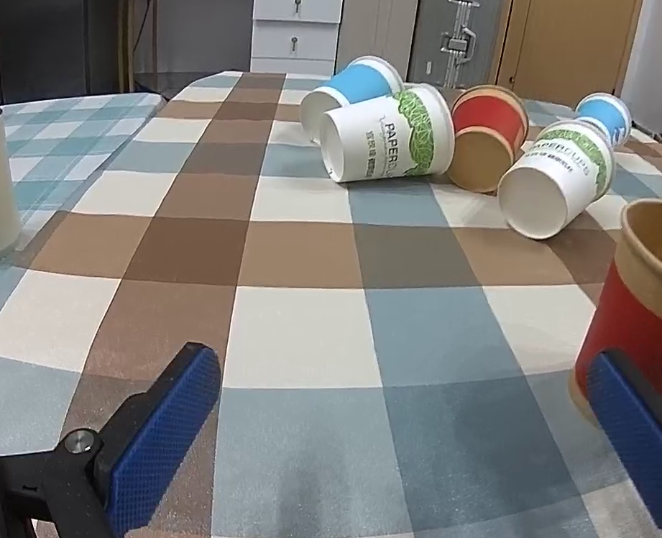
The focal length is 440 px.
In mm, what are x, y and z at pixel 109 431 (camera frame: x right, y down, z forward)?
(-48, 35, 81)

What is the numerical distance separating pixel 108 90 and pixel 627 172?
206.0 cm

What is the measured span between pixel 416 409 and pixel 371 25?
67.37 inches

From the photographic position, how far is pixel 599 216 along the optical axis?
0.314 metres

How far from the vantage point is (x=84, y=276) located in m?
0.222

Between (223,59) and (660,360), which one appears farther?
(223,59)

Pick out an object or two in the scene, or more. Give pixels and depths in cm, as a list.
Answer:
- red cup (486, 138): 30.0 cm

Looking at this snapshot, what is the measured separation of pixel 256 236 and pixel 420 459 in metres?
0.164

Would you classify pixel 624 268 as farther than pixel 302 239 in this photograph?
No

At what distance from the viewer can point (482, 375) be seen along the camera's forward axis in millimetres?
186

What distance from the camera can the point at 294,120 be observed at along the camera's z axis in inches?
17.36

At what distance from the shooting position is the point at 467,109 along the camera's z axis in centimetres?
33.6

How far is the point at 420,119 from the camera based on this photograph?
300mm

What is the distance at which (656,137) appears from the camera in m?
1.774

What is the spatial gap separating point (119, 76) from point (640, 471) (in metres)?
2.260

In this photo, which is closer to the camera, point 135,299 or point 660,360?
point 660,360

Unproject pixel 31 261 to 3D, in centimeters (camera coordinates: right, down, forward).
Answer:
(-18.5, 0.1, 22.6)

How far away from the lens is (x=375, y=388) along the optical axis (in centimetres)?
18.0
